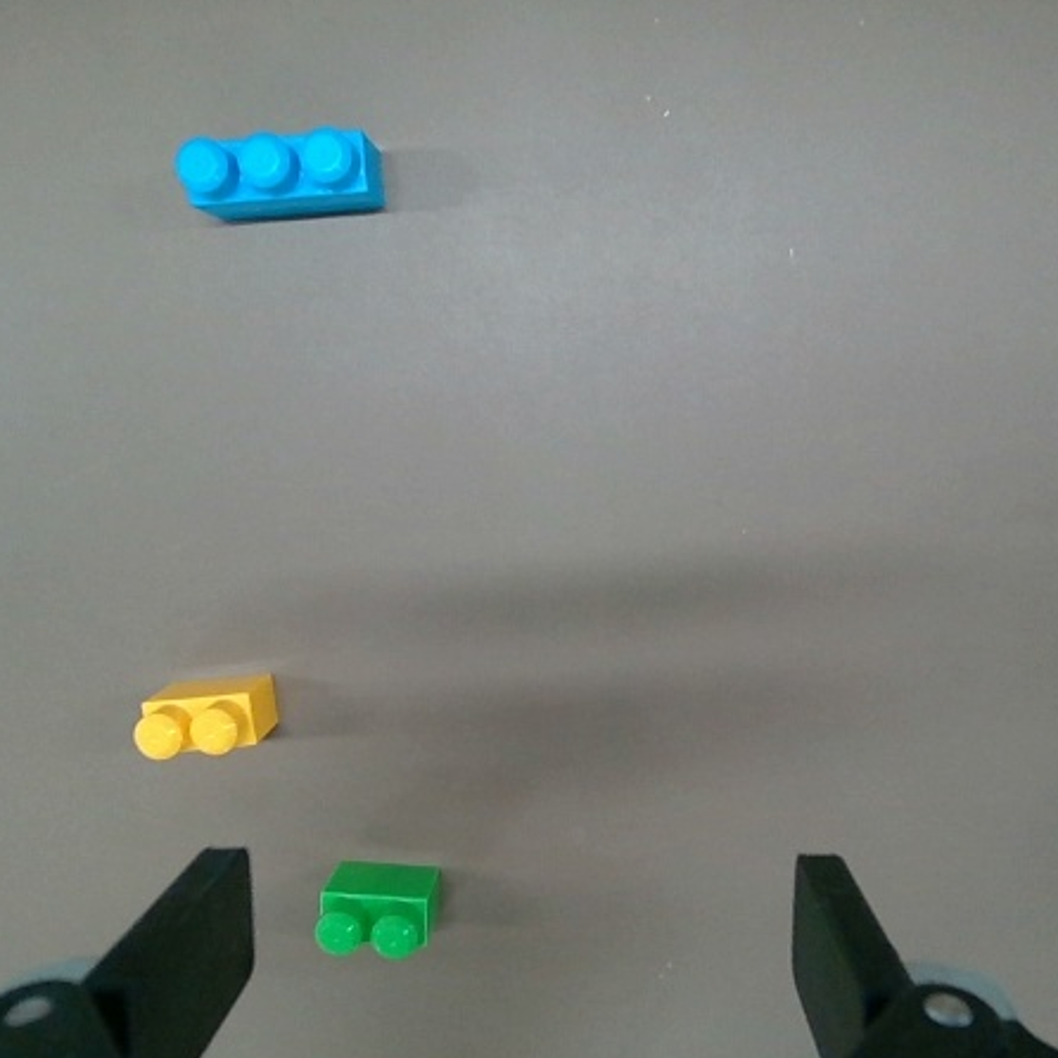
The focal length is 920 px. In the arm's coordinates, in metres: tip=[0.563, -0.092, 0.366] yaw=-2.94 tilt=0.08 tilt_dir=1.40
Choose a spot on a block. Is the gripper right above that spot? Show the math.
Block: pixel (319, 171)
Going straight down, the gripper lands at: (588, 525)
Gap right in the image ≈ -0.131 m
Gap up in the image ≈ 0.189 m
Image right, in the arm's axes = (cos(yaw), sin(yaw)) = (cos(-2.94), sin(-2.94)) = (-0.980, -0.200)
Image up, in the arm's axes = (-sin(yaw), cos(yaw)) = (0.200, -0.980)
Move = gap right · image right + gap up · image up = -0.131 · (-0.980, -0.200) + 0.189 · (0.200, -0.980) = (0.166, -0.159) m
New position = tip + move = (0.563, -0.092) + (0.166, -0.159) = (0.729, -0.251) m
Distance to move = √(0.166² + (-0.159)²) = 0.230 m
Lined up (within 0.02 m)? 0.230 ≥ 0.02, so no
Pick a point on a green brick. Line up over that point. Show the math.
Green brick: pixel (380, 904)
Going straight down, the gripper lands at: (588, 525)
Gap right in the image ≈ -0.122 m
Gap up in the image ≈ -0.212 m
Image right, in the arm's axes = (cos(yaw), sin(yaw)) = (cos(-2.94), sin(-2.94)) = (-0.980, -0.200)
Image up, in the arm's axes = (-sin(yaw), cos(yaw)) = (0.200, -0.980)
Move = gap right · image right + gap up · image up = -0.122 · (-0.980, -0.200) + (-0.212) · (0.200, -0.980) = (0.077, 0.232) m
New position = tip + move = (0.563, -0.092) + (0.077, 0.232) = (0.640, 0.140) m
Distance to move = √(0.077² + 0.232²) = 0.244 m
Lined up before moving (within 0.02 m)? 0.244 ≥ 0.02, so no
